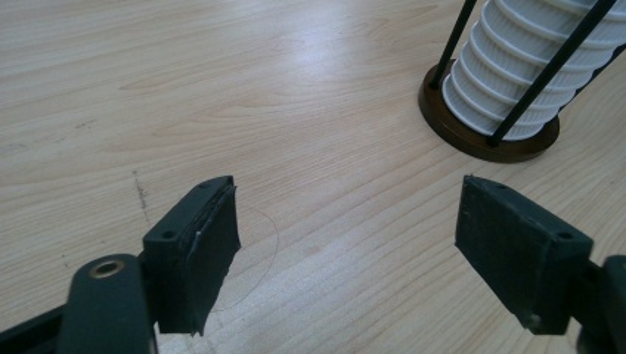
pixel (76,192) distance to camera - 0.188m
camera range to pixel (254,258) - 0.175m
pixel (90,226)-pixel (459,18) closer to camera - pixel (90,226)
pixel (102,191) depth estimate - 0.190m
3D distance between pixel (254,258) and pixel (408,37) - 0.259m
pixel (408,37) observed depth - 0.312m
pixel (96,269) distance from viewpoint - 0.063m
